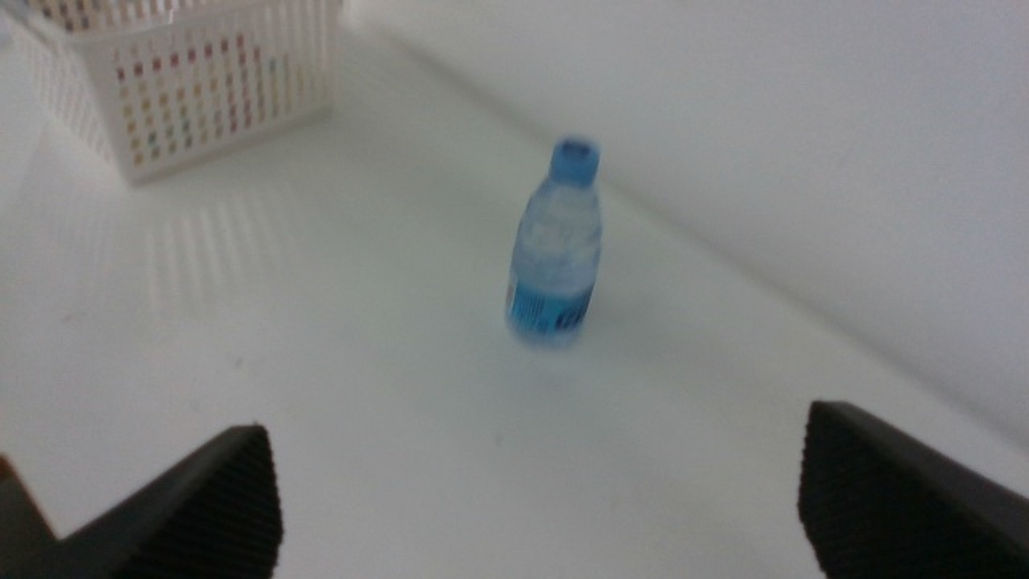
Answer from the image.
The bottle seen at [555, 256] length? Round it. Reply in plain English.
About 16 cm.
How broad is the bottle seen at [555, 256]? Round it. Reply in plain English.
The bottle seen at [555, 256]: about 6 cm.
